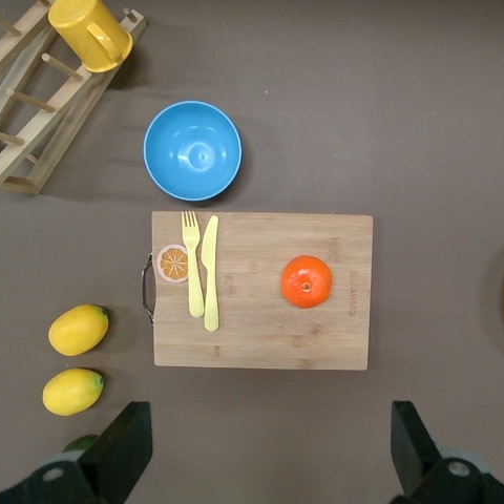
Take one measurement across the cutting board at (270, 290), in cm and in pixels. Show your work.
Actual size ~ 32.3 cm
Edges: (155, 288), (370, 293)
Size in pixels = sqrt((370 - 155)**2 + (293 - 288)**2) = 215 px
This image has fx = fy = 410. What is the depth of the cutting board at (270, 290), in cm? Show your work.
Distance from the camera = focal length * actual size / size in pixels = 410 * 32.3 / 215 = 61.6 cm
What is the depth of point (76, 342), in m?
0.580
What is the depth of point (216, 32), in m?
0.589
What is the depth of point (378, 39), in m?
0.591
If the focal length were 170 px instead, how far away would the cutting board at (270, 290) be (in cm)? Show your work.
Distance from the camera = focal length * actual size / size in pixels = 170 * 32.3 / 215 = 25.5 cm
